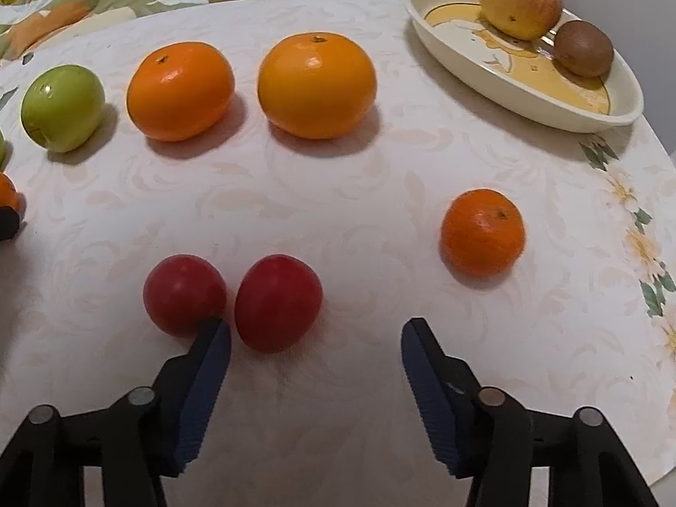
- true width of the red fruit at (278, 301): 0.027 m
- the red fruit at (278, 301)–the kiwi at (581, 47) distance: 0.277 m
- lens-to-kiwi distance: 0.186 m
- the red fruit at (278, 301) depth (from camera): 0.115 m
